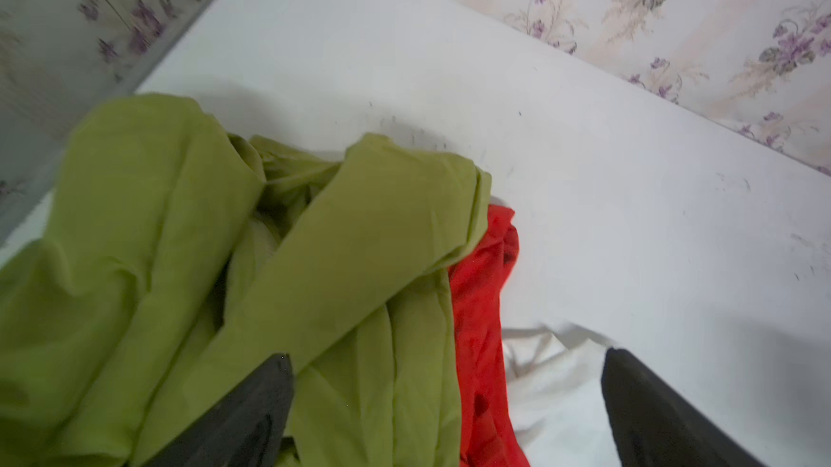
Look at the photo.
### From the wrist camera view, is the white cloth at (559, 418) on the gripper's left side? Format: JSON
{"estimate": false}

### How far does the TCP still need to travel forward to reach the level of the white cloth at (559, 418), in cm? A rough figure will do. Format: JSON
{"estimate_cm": 10}

